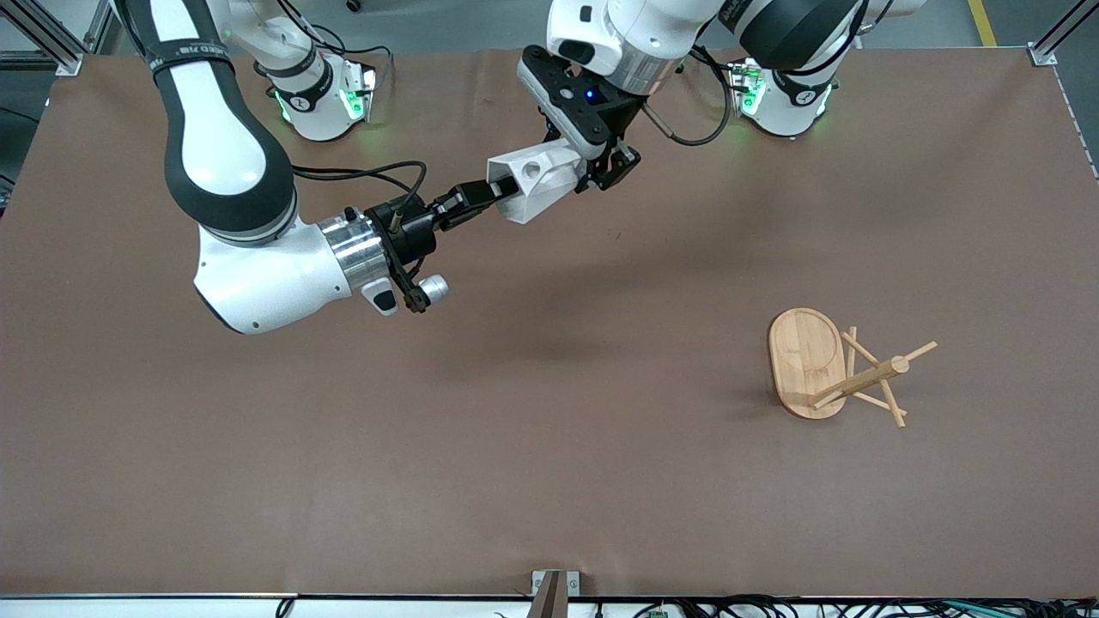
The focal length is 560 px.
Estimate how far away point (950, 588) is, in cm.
94.8
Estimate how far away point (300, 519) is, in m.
1.012
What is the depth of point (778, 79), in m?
1.171
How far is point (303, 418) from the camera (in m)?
1.081
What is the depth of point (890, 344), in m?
1.107
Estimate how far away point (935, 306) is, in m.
1.137
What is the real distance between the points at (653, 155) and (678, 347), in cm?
45.1
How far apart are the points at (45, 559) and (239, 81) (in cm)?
107.4
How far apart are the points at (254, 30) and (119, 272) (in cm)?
60.1
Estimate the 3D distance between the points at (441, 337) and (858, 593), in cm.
87.7
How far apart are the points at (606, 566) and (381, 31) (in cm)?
243.9
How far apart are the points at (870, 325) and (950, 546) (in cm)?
41.0
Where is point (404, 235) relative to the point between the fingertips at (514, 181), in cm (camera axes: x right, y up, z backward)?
-11.6, -8.0, 8.9
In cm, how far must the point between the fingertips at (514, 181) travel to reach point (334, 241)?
23.7
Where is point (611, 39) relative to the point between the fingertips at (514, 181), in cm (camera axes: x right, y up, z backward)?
9.9, 7.9, 20.7
